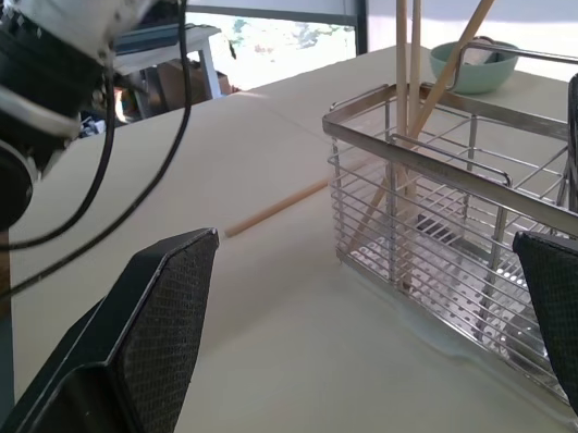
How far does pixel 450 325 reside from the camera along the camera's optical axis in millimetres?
299

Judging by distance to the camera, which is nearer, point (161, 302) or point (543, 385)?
point (161, 302)

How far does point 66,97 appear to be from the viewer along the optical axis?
0.247 m

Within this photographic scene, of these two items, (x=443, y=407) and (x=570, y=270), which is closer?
(x=570, y=270)

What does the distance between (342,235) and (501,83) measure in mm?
441

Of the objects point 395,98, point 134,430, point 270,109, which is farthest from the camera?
point 270,109

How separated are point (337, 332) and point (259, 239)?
0.448ft

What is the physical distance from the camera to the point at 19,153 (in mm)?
241

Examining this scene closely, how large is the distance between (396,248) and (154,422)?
267 millimetres

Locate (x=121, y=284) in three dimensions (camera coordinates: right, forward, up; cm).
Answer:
(-2.7, 7.1, -1.1)

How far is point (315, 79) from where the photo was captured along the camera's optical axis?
2.585 ft

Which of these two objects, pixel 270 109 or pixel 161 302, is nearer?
pixel 161 302

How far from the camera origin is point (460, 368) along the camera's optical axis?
283mm

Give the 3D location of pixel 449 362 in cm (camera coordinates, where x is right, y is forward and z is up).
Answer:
(10.8, 28.7, -9.9)

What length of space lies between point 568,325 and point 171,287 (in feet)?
0.240

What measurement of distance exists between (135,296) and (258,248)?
345 mm

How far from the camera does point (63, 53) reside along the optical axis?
236mm

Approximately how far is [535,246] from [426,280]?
255 mm

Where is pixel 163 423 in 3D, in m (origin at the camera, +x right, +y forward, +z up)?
(-0.020, 0.070, -0.033)

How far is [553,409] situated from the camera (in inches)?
9.91

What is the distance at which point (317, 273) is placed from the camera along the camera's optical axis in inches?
14.77

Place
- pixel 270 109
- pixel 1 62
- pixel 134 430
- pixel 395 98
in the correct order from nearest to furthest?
1. pixel 134 430
2. pixel 1 62
3. pixel 395 98
4. pixel 270 109

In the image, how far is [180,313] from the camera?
7.8cm
